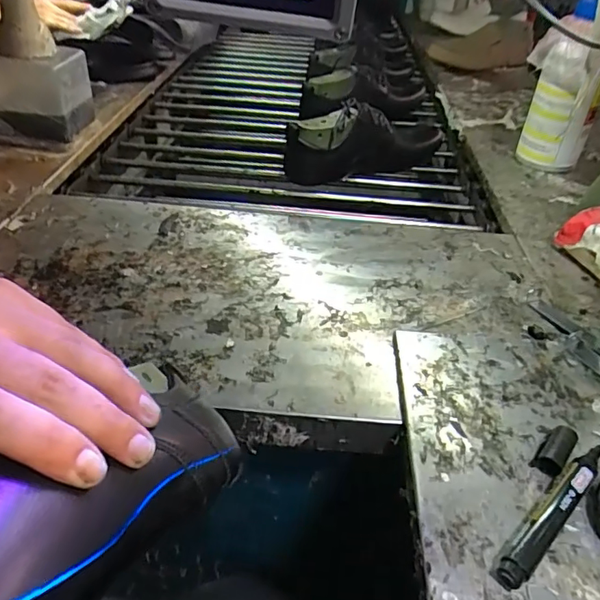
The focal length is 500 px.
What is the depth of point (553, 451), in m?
0.336
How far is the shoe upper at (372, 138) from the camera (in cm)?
79.7
